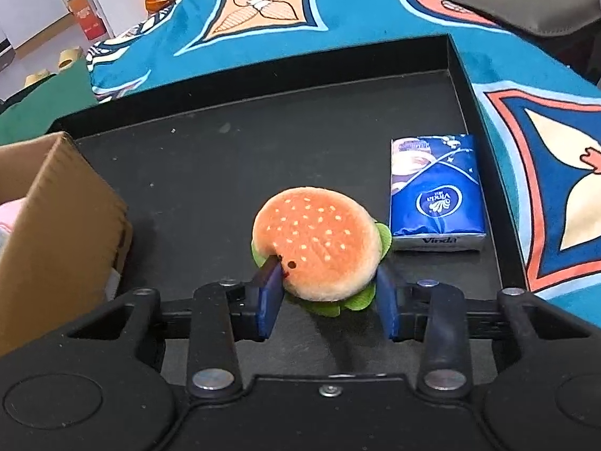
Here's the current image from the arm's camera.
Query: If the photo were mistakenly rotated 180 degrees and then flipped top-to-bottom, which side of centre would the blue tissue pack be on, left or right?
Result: Left
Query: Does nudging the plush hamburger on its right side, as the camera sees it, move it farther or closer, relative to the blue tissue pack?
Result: Farther
